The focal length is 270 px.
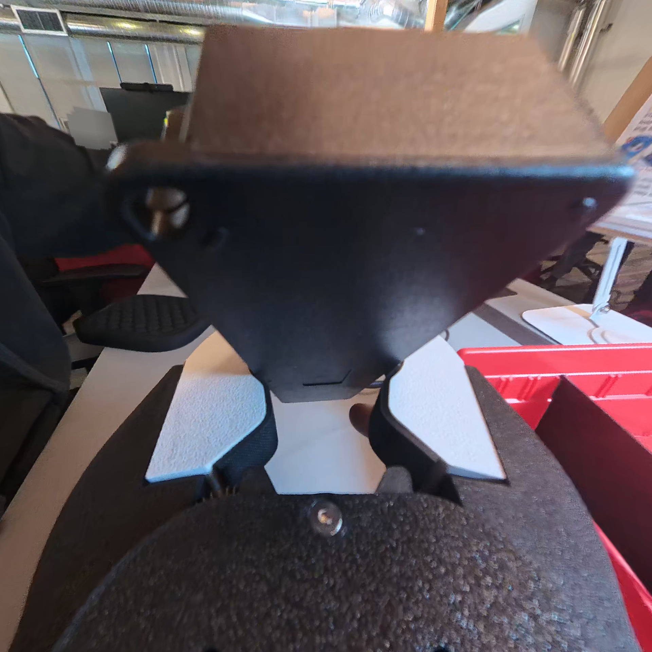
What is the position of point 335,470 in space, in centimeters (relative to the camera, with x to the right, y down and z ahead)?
(0.8, 12.4, 23.5)

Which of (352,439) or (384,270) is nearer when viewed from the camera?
(384,270)

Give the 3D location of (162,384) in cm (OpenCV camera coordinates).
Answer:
(-4.9, 1.8, 8.3)

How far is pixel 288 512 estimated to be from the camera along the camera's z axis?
0.165 ft

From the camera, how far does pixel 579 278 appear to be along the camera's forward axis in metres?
2.338

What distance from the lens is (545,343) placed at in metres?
0.387

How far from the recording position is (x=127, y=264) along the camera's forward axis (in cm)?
76.0

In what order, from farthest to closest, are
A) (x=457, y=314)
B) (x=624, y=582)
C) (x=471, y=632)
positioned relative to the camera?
(x=624, y=582) → (x=457, y=314) → (x=471, y=632)

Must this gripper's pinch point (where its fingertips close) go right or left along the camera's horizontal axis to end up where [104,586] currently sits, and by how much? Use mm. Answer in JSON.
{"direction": "left", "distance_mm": 33}

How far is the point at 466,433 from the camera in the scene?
0.068 meters

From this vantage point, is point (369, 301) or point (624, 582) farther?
point (624, 582)

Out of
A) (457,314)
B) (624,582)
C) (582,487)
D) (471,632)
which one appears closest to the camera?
(471,632)

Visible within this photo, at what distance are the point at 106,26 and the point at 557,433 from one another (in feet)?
23.019

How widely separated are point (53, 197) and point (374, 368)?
1.472ft

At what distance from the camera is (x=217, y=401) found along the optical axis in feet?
0.254

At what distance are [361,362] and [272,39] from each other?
0.072 m

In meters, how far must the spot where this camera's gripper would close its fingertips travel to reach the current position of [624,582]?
0.225

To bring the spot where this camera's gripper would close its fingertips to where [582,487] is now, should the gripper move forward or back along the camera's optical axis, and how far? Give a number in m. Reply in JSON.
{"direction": "forward", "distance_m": 0.062}

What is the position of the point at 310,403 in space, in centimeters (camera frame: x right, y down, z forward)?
(-1.7, 8.4, 29.7)

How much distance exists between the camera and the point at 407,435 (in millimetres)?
68

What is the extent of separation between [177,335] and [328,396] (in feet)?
1.058

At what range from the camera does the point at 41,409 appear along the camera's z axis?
0.267 metres

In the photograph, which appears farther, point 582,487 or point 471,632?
point 582,487

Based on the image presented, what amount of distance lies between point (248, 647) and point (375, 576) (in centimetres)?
1.9

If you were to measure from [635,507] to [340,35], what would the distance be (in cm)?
28.1

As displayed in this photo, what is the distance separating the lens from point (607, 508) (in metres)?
0.189

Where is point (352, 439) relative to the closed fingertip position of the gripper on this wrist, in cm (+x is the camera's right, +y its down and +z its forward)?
(2.6, 11.6, 11.6)
